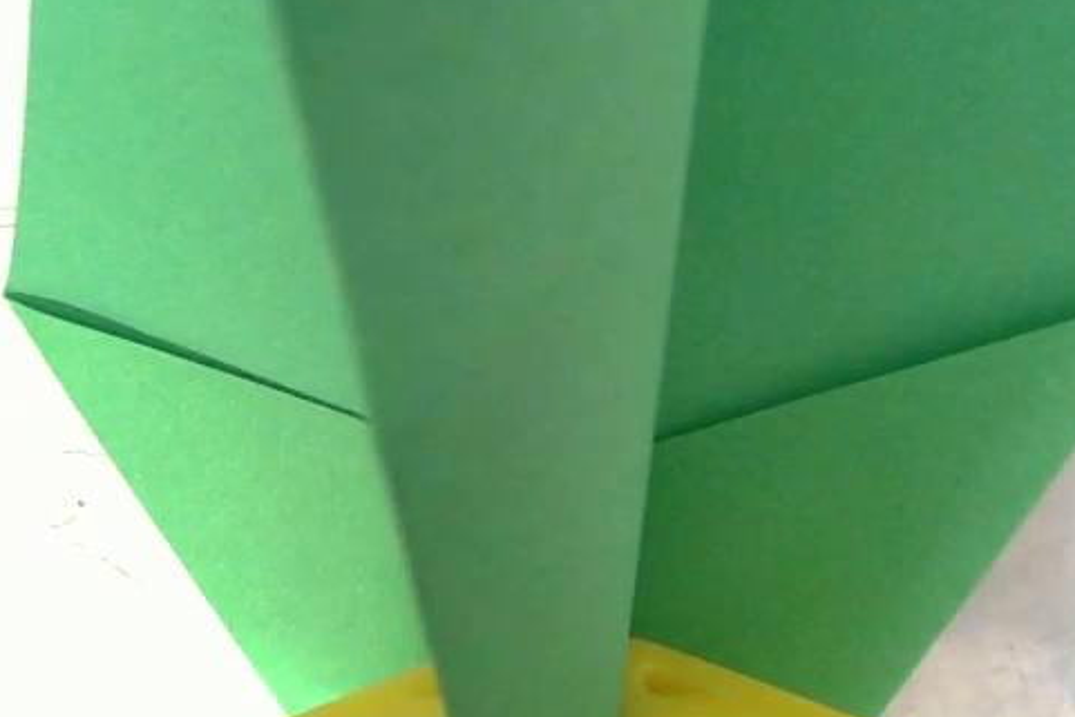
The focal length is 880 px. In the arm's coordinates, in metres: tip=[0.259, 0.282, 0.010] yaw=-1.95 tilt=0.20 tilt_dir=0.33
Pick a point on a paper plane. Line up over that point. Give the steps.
Paper plane: pixel (899, 213)
Spot straight below the gripper: (567, 676)
Error right in the image ≈ 0.028 m
Error up in the image ≈ 0.050 m
Image right, in the arm's axes = (cos(yaw), sin(yaw)) = (cos(-1.95), sin(-1.95)) = (-0.370, -0.929)
Image up, in the arm's axes = (-sin(yaw), cos(yaw)) = (0.929, -0.370)
Move = error right × image right + error up × image up = 0.028 × (-0.370, -0.929) + 0.050 × (0.929, -0.370) = (0.036, -0.045) m
Target = tip + move = (0.259, 0.282) + (0.036, -0.045) = (0.295, 0.237) m
Distance to move = √(0.036² + (-0.045)²) = 0.058 m
Already lined up (within 0.02 m)? 0.058 ≥ 0.02, so no
